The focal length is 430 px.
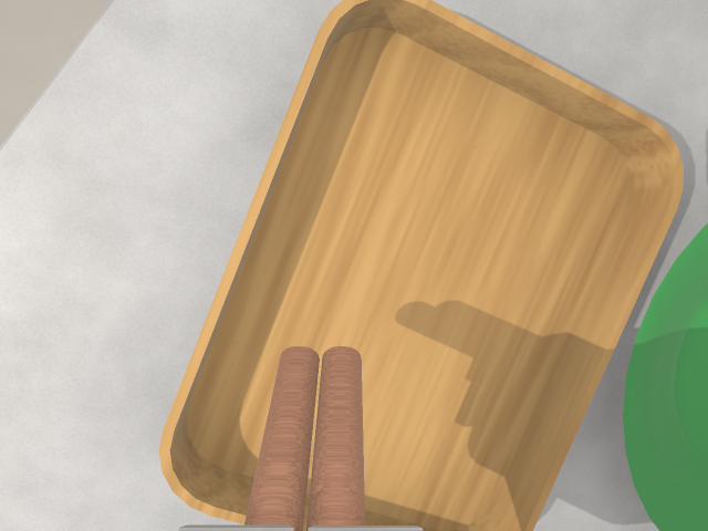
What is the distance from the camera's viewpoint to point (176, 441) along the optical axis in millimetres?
165

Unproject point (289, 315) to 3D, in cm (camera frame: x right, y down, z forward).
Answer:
(-2.8, 2.1, 18.2)

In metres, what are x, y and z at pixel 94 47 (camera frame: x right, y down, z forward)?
(-0.098, -0.083, 0.162)

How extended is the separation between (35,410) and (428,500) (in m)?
0.17

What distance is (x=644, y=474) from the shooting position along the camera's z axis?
0.20m

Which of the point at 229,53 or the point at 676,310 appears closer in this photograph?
the point at 229,53

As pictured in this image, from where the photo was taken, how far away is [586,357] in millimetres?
186

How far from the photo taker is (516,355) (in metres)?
0.20

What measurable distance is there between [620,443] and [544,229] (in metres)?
0.12

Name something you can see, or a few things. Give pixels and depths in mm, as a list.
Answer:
- tray (430,269): 188 mm

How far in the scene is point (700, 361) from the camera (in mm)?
213

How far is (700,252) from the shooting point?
0.19m

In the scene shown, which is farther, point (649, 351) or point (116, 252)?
point (649, 351)

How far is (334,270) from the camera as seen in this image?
0.18 meters

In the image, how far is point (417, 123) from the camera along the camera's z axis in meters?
0.18

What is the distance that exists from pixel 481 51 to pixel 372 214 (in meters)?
0.07

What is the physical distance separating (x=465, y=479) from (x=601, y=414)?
0.250 feet

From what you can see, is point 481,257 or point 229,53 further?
point 481,257
